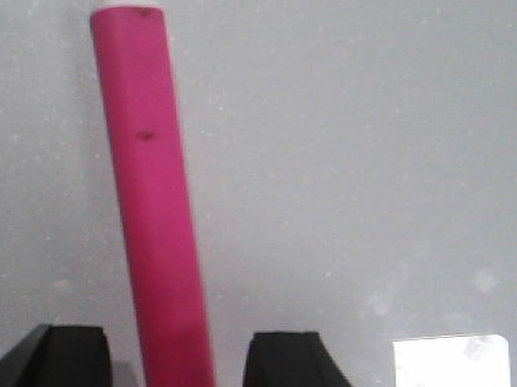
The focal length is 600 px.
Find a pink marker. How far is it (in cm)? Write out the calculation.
Position in the image: (156, 213)
Opposite edges: (127, 258), (196, 249)
Apparent size = √((196 − 127)² + (258 − 249)²) = 70 px
Actual size ≈ 1.5 cm
Distance from the camera = focal length × actual size / apparent size = 600 × 1.5 / 70 = 12.9 cm
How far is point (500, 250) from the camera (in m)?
0.137
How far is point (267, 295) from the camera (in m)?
0.138
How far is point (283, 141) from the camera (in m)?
0.136
